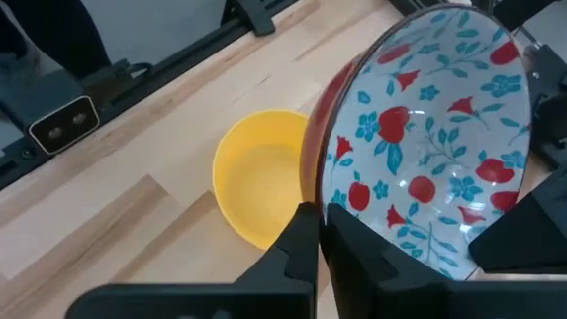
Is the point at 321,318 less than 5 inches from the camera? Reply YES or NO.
NO
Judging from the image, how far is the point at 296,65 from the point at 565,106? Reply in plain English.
The vector from the point at 296,65 to the point at 565,106 has a length of 14.2 inches.
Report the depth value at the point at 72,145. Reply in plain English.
In this image, the depth of the point at 72,145 is roughly 10.0 inches.
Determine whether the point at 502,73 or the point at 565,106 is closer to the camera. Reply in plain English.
Between the point at 502,73 and the point at 565,106, the one that comes first in depth is the point at 502,73.
